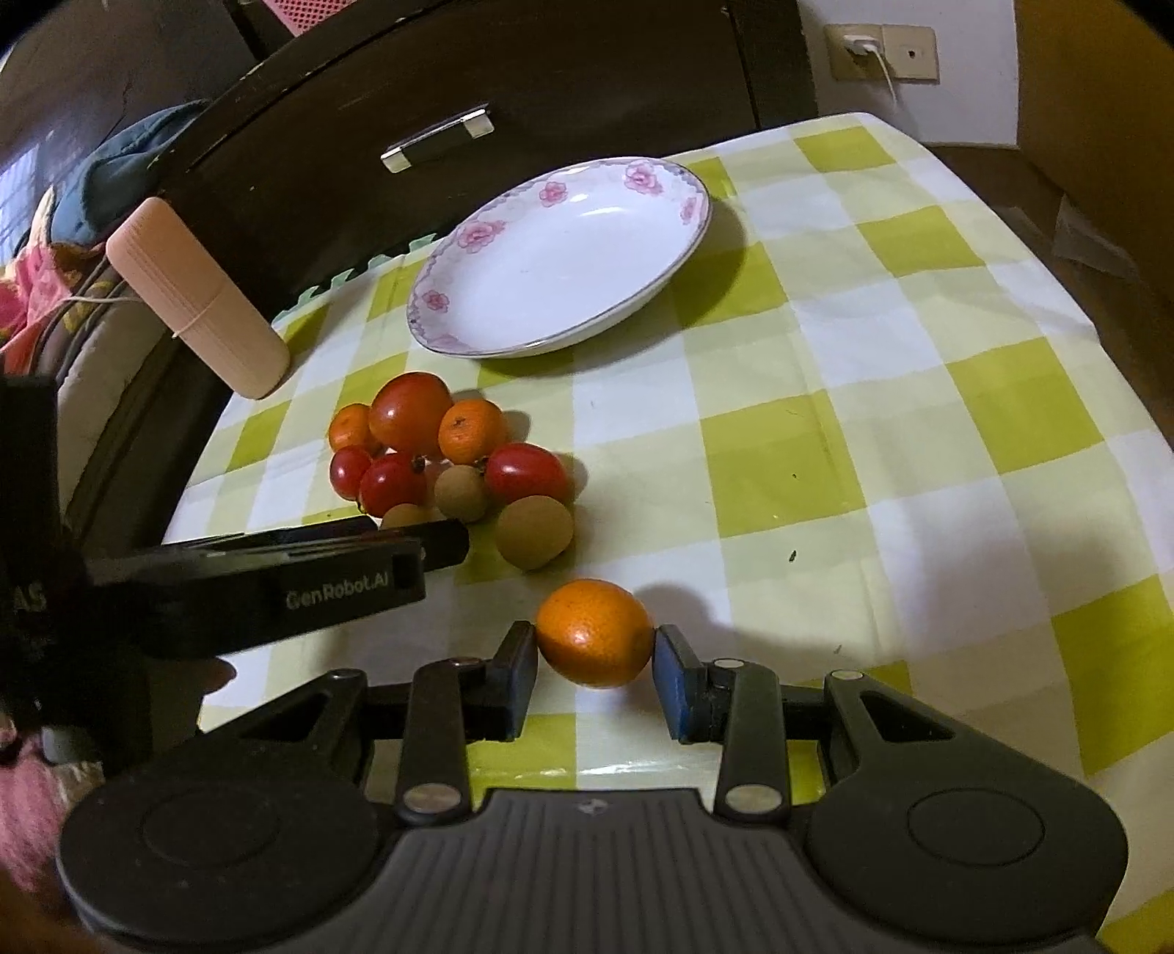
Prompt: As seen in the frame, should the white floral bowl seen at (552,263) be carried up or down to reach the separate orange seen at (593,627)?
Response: down

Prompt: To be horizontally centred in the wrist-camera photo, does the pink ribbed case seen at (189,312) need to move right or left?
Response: right

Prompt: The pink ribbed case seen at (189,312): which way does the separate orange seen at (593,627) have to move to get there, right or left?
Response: left

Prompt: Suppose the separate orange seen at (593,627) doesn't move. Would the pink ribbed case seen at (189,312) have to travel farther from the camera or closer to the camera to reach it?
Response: closer

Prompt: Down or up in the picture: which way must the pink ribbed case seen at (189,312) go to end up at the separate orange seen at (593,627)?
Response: down

